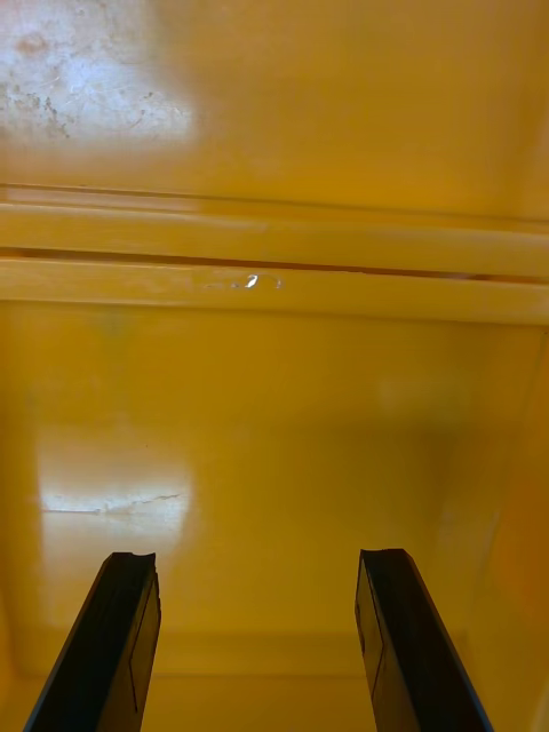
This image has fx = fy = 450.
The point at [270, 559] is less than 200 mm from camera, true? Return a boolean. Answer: False
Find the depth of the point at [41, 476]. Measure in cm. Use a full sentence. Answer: Along the camera's viewing axis, the point at [41, 476] is 25.3 cm out.
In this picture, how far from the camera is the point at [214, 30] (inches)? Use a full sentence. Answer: Along the camera's viewing axis, the point at [214, 30] is 7.3 in out.
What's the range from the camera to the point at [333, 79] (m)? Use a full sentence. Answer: The distance from the camera to the point at [333, 79] is 0.192 m.
